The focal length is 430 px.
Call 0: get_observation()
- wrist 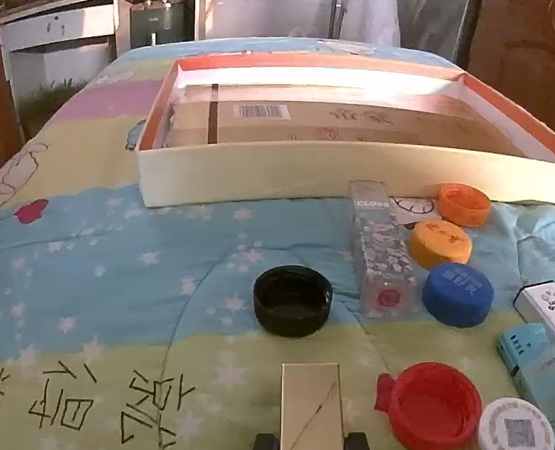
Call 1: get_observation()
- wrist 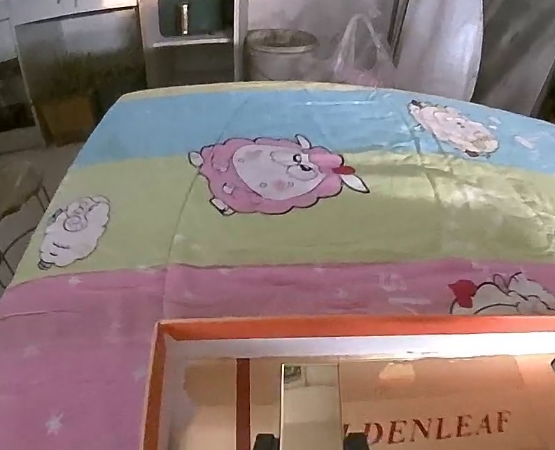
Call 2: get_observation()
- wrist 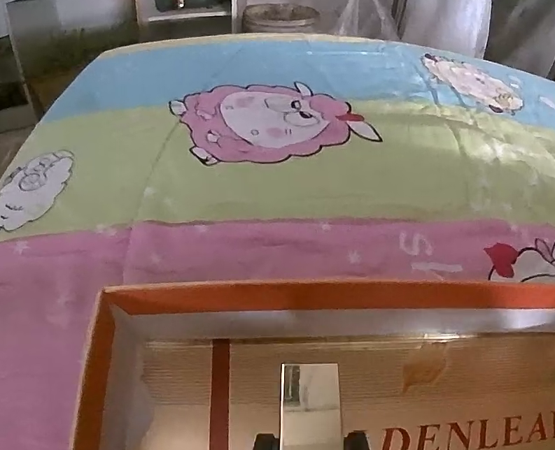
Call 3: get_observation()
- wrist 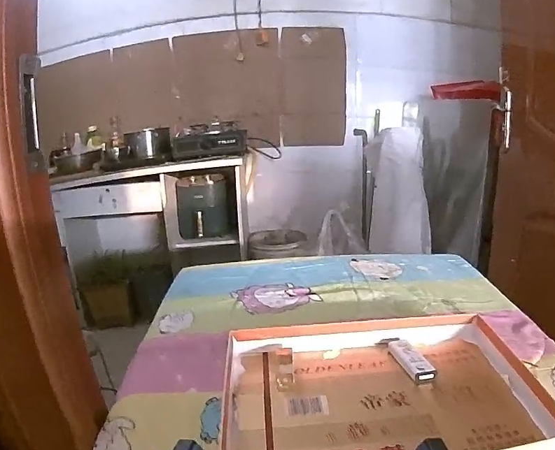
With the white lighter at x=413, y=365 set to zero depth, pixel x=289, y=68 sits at 177 cm.
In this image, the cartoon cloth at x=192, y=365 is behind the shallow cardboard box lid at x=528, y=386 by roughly 11 cm.
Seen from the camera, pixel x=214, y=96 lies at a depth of 220 cm.
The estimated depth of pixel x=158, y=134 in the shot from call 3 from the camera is 189 cm.
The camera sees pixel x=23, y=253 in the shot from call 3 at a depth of 29 cm.
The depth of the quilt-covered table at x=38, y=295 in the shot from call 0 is 17 cm.
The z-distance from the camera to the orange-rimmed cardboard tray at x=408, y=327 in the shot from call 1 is 19 cm.
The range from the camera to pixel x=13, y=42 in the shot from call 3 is 27 cm.
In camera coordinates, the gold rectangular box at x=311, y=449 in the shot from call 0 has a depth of 10 cm.
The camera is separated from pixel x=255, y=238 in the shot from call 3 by 219 cm.
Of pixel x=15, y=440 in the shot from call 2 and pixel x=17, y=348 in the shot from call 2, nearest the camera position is pixel x=15, y=440 in the shot from call 2.
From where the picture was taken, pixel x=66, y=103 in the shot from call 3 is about 217 cm away.
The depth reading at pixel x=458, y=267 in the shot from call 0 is 17 cm.
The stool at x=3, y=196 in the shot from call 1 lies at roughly 95 cm from the camera.
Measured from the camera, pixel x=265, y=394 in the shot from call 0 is 13 cm away.
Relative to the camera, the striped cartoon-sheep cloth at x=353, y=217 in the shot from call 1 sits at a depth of 29 cm.
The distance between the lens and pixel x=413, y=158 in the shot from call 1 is 35 cm.
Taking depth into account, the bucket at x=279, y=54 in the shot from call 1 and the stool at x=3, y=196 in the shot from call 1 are 105 cm apart.
